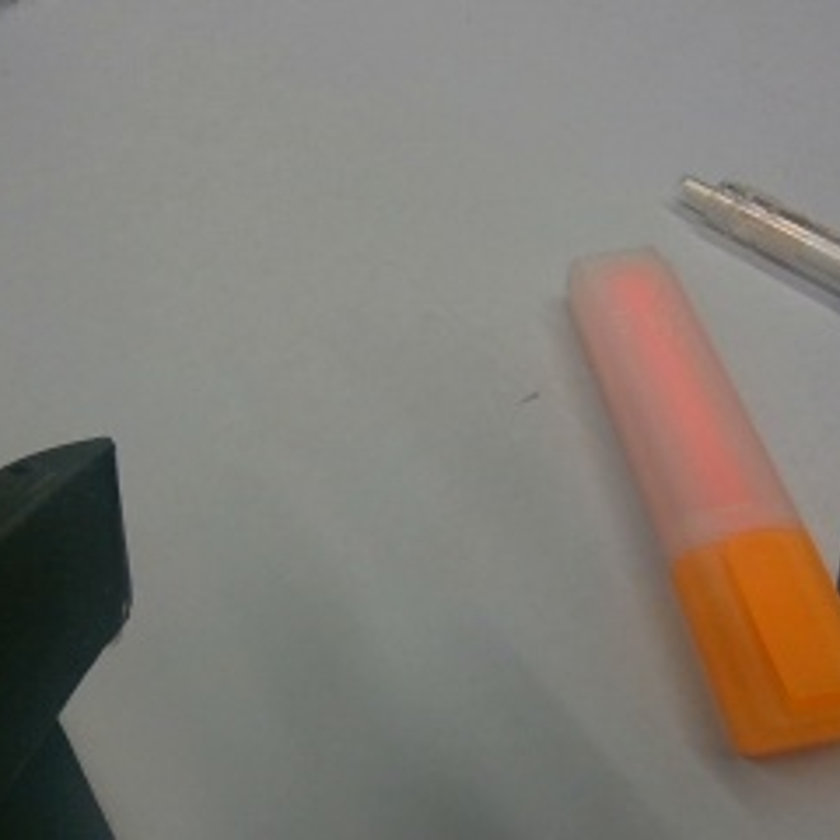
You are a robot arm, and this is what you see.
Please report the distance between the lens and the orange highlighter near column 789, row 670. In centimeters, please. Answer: Approximately 12.8cm.
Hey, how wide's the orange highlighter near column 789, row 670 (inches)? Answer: Approximately 1.1in.
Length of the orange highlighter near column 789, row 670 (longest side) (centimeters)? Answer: Approximately 11.6cm.
